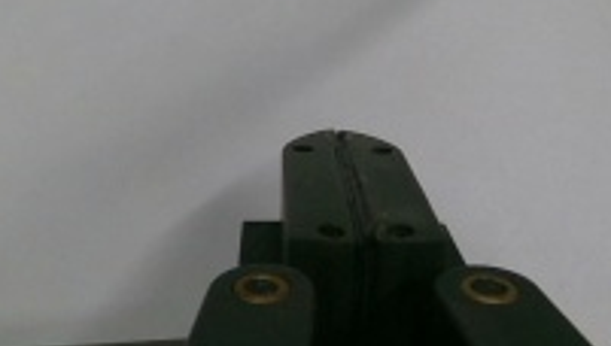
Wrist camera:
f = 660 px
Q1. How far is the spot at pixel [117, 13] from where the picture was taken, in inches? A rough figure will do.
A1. 5

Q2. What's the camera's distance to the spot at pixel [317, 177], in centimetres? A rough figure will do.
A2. 9

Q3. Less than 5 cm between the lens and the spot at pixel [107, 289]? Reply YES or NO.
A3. NO.

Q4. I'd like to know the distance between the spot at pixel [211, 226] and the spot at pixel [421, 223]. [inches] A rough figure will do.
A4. 2

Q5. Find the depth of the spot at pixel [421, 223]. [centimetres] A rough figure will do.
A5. 8

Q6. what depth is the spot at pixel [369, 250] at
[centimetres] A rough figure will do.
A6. 8

